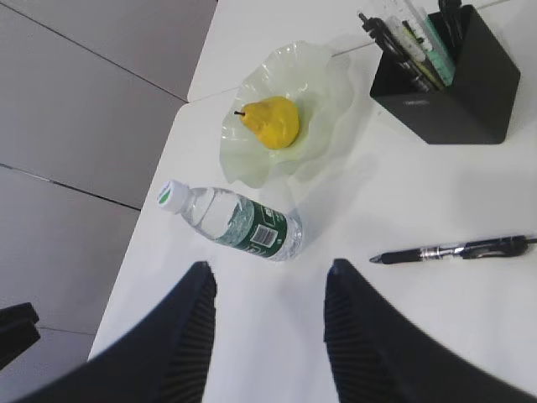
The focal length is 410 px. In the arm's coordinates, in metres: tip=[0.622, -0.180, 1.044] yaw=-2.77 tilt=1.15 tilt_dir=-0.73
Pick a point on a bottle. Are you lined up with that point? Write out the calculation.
Bottle: at (239, 222)
Going straight down, the gripper lands: right of the picture
Error right in the picture: about -0.218 m
Error up in the picture: about 0.151 m
Picture right, in the arm's axes = (cos(yaw), sin(yaw)) = (cos(-2.77), sin(-2.77)) = (-0.932, -0.363)
Picture up, in the arm's axes = (-sin(yaw), cos(yaw)) = (0.363, -0.932)
Move = error right * picture right + error up * picture up = -0.218 * (-0.932, -0.363) + 0.151 * (0.363, -0.932) = (0.258, -0.062) m
Target = tip + move = (0.622, -0.180) + (0.258, -0.062) = (0.880, -0.242) m
Distance to move = sqrt(0.258^2 + (-0.062)^2) = 0.265 m
Lined up (within 0.02 m)? 0.265 >= 0.02, so no
